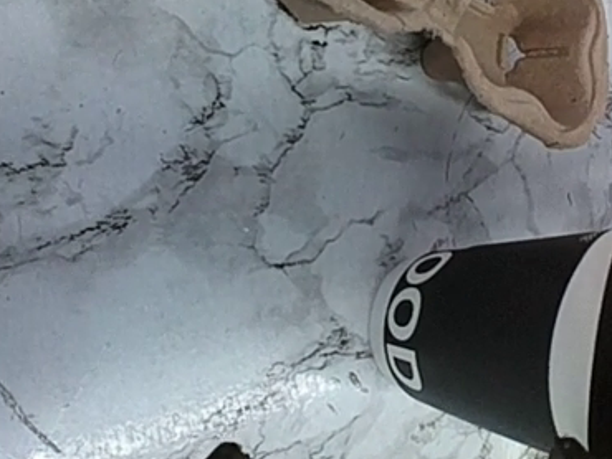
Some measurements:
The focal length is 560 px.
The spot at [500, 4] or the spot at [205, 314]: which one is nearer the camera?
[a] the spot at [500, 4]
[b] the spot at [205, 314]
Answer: b
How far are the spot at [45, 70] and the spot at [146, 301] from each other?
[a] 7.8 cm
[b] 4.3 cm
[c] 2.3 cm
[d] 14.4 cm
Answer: a
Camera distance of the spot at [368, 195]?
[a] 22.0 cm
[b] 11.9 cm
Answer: a
